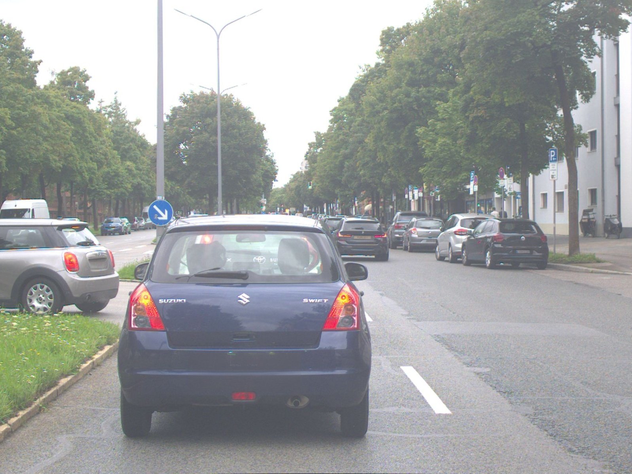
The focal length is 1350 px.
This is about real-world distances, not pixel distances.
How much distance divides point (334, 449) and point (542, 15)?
30.5m

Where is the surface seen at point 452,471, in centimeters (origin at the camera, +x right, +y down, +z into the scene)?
(81, 139, 808)

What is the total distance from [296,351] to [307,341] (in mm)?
100

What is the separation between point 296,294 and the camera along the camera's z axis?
8681 millimetres

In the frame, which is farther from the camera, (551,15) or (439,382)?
(551,15)

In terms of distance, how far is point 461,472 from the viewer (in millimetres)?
7942

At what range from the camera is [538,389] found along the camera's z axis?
11871 millimetres

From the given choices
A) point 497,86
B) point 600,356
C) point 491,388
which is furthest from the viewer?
point 497,86

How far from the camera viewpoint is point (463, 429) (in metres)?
9.67

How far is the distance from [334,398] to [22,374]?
283 cm

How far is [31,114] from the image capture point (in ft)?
246

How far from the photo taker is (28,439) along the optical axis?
30.0 feet

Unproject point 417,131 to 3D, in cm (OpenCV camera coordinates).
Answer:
(484, -497, 6432)

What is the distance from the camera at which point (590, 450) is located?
885cm

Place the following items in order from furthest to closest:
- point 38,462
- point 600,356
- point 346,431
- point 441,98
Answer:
point 441,98 → point 600,356 → point 346,431 → point 38,462

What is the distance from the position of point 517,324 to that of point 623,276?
51.0 ft

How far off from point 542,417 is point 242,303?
2.88m

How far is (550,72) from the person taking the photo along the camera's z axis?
37933 mm

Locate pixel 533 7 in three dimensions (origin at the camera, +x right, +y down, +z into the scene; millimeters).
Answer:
(6122, -6440, 38157)

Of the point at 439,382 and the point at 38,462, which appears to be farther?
the point at 439,382

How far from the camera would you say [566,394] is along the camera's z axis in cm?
1167

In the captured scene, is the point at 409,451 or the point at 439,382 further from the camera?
the point at 439,382

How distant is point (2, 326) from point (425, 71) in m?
51.6
